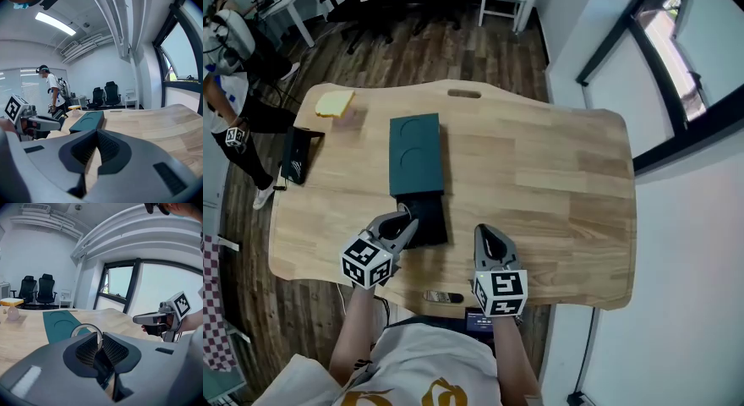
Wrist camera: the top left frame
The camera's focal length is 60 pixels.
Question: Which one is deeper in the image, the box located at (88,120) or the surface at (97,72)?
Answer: surface at (97,72)

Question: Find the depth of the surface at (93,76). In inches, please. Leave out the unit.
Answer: 101.8

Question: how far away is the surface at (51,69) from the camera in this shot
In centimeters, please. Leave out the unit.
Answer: 203.0

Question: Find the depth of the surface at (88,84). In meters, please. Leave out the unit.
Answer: 2.764

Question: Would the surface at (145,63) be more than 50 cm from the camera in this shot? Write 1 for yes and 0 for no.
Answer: 1

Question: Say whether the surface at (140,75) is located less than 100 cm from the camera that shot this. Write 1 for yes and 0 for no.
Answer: 0

